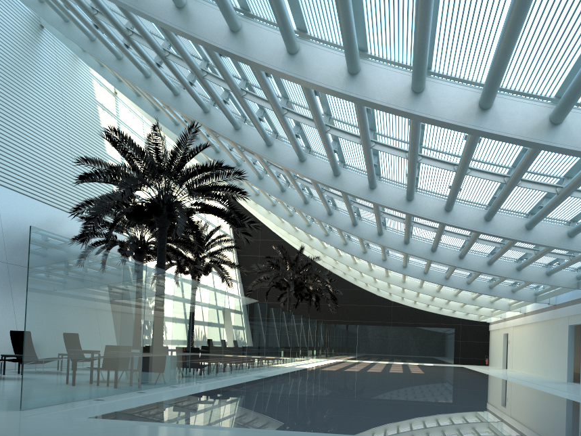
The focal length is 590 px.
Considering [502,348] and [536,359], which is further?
[502,348]

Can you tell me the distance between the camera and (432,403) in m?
12.0

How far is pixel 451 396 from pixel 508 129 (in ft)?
26.2

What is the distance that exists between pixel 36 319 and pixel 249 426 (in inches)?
140

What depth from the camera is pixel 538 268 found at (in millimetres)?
19451

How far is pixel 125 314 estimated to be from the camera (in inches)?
449

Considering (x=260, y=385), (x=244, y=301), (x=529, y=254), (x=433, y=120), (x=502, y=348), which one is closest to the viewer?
(x=433, y=120)

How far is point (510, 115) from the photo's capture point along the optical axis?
8.37 metres

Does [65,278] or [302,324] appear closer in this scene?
[65,278]

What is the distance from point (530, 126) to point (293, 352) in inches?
891

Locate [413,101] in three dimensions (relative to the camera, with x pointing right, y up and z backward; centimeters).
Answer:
(173, 160, -866)

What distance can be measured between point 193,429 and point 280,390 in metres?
6.94

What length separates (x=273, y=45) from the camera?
9.23 m

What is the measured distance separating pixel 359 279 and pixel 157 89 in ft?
81.0

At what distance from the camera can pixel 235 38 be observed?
936cm

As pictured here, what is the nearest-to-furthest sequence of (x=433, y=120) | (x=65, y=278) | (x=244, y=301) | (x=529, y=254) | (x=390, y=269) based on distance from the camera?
(x=433, y=120)
(x=65, y=278)
(x=529, y=254)
(x=244, y=301)
(x=390, y=269)

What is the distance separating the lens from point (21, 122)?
21.5 meters

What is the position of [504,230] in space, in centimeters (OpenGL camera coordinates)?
(506, -30, -1402)

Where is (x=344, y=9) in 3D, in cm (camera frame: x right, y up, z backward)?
(63, 235, -732)

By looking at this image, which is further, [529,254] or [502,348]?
[502,348]

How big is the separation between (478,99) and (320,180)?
689 centimetres

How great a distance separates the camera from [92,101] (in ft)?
90.8

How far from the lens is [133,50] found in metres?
16.5
